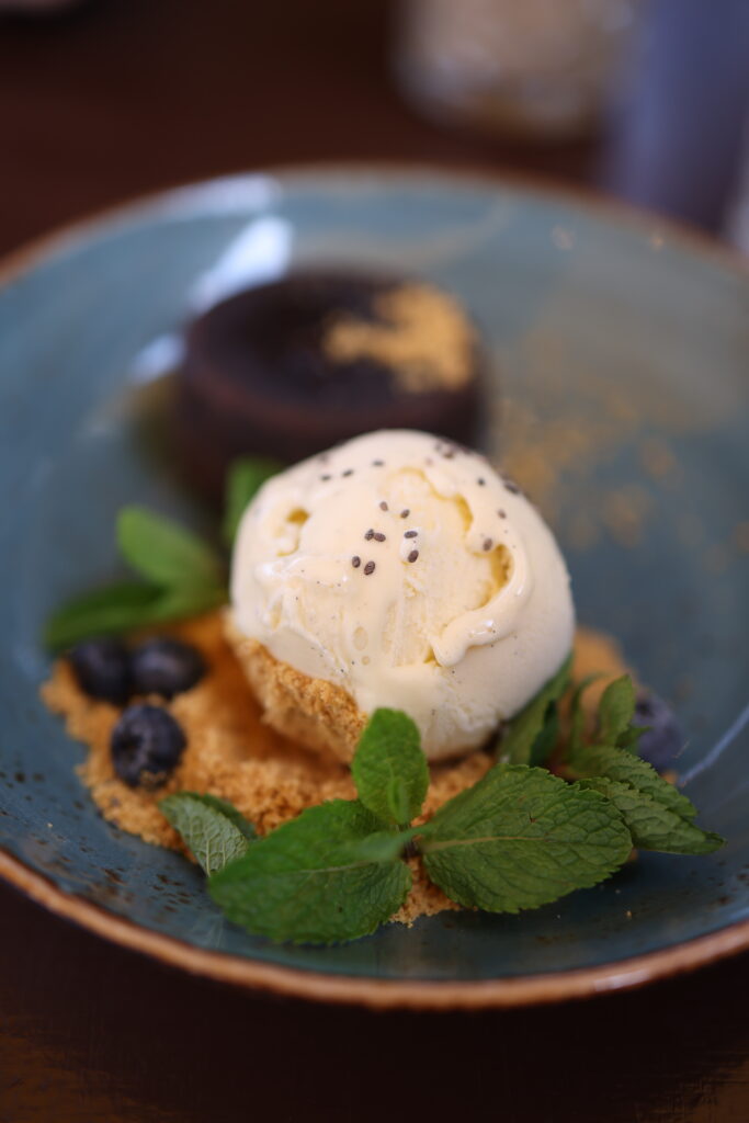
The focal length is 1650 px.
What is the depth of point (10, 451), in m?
0.34
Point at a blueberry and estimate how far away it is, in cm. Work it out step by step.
Pixel: (658, 730)
Endpoints: (647, 691), (667, 767)
Apparent span = sqrt((667 - 647)^2 + (767 - 691)^2) = 79 px
Actual span ≈ 1.4 cm
Distance = focal length * actual span / apparent span = 1650 * 1.4 / 79 = 29.2 cm
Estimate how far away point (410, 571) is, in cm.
27.2
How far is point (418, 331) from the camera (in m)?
0.36
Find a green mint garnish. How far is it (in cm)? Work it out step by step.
Pixel: (458, 842)
Endpoints: (212, 878), (673, 789)
Apparent span = sqrt((673 - 212)^2 + (878 - 789)^2) = 470 px
Actual span ≈ 7.2 cm
Distance = focal length * actual span / apparent span = 1650 * 7.2 / 470 = 25.3 cm
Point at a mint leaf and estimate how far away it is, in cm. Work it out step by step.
Pixel: (522, 841)
Endpoints: (421, 852), (625, 828)
Apparent span = sqrt((625 - 421)^2 + (852 - 828)^2) = 205 px
Actual span ≈ 3.2 cm
Distance = focal length * actual span / apparent span = 1650 * 3.2 / 205 = 25.8 cm
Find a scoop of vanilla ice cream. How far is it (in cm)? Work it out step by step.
Pixel: (407, 581)
Endpoints: (251, 505), (558, 662)
Apparent span = sqrt((558 - 251)^2 + (662 - 505)^2) = 345 px
Actual span ≈ 5.8 cm
Distance = focal length * actual span / apparent span = 1650 * 5.8 / 345 = 27.7 cm
